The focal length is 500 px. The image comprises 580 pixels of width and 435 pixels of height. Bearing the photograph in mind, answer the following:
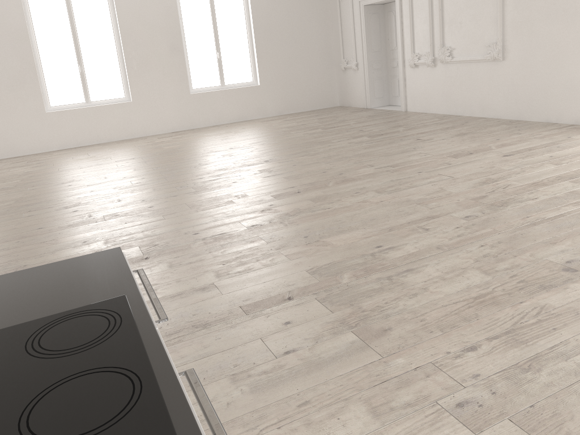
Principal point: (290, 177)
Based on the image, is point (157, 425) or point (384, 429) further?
point (384, 429)

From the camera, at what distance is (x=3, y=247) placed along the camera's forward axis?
462 centimetres

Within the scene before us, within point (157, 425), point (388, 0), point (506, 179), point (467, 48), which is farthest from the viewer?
point (388, 0)

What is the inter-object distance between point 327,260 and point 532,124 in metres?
5.76

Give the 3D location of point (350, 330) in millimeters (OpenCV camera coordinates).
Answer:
(320, 805, 2634)

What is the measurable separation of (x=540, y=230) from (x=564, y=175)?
5.42 feet

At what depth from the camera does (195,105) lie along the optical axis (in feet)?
39.1

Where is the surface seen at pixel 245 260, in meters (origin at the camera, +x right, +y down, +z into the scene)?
(-0.33, 0.62, 3.70)

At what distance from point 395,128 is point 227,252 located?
569cm

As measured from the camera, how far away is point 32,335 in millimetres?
1099

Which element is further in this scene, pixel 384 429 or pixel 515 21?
pixel 515 21

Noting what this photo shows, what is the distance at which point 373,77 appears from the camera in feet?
40.0

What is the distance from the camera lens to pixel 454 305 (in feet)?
9.09

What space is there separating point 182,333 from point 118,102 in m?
9.51

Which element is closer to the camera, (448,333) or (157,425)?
(157,425)

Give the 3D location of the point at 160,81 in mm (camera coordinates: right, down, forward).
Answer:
(-2970, -2194, 11491)

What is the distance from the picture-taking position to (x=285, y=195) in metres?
5.34

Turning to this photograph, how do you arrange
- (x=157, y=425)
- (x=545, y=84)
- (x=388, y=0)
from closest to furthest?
(x=157, y=425) < (x=545, y=84) < (x=388, y=0)

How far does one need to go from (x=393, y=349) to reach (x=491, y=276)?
1.00m

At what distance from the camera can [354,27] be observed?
1226 cm

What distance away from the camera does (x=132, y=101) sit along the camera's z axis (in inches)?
445

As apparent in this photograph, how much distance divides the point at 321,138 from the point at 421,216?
4.59 m

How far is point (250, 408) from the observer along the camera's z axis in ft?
6.96
